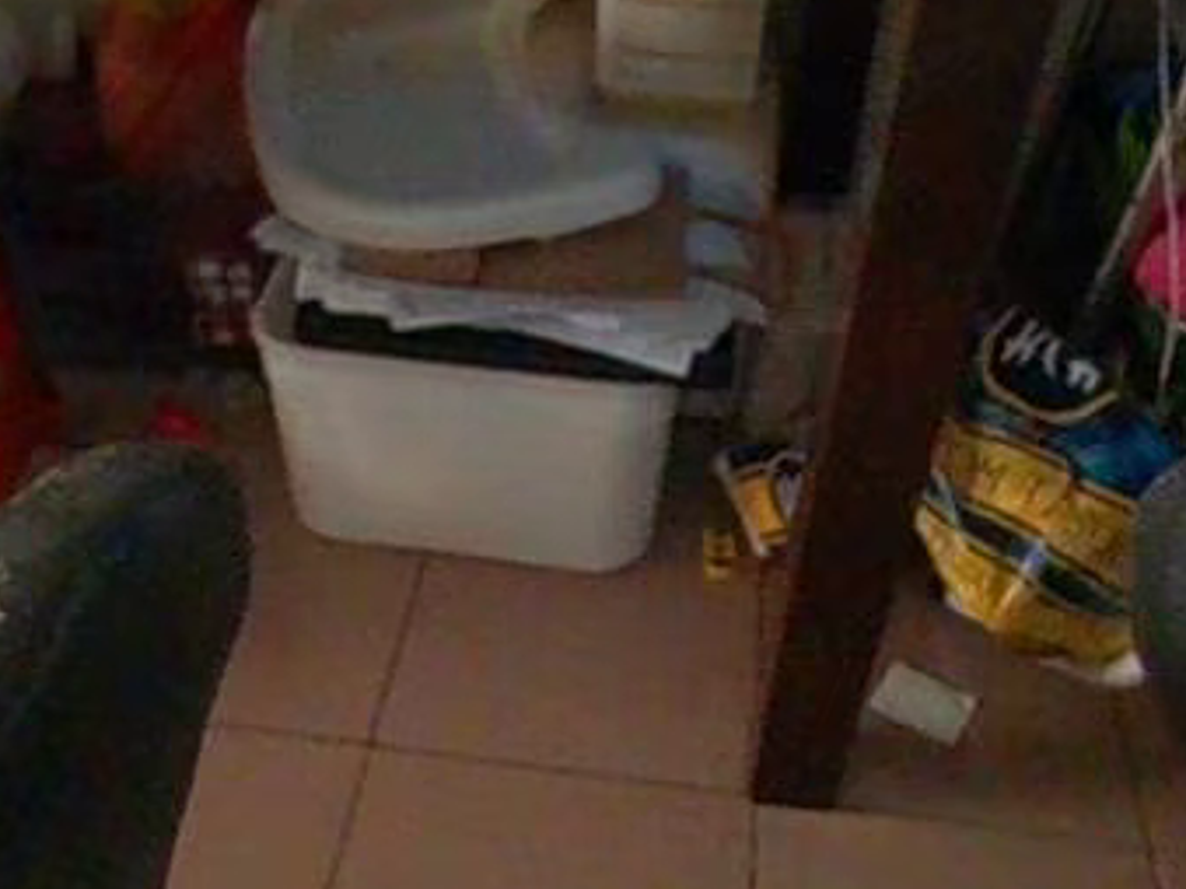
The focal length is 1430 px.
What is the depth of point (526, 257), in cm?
99.1
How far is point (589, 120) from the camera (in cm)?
107.5
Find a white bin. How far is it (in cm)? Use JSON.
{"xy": [502, 463], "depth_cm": 102.5}
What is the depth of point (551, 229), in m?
1.001
